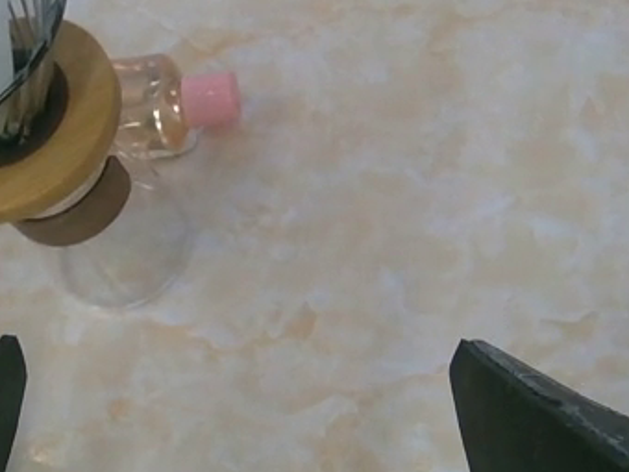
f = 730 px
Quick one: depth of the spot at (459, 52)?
about 0.459 m
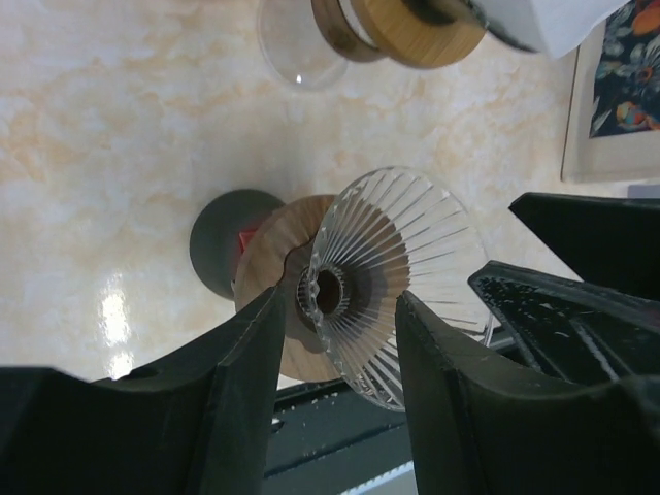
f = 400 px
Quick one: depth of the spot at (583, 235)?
about 0.193 m
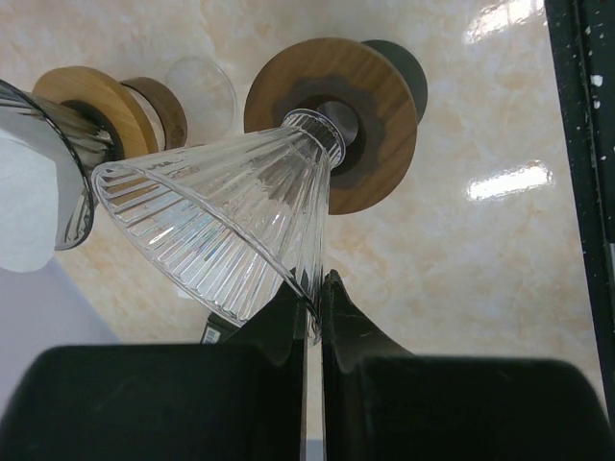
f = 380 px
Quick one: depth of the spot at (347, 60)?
about 0.188 m
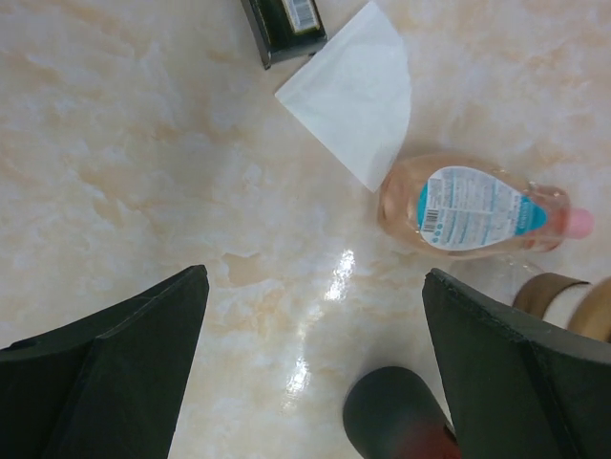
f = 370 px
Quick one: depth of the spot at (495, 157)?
about 0.360 m
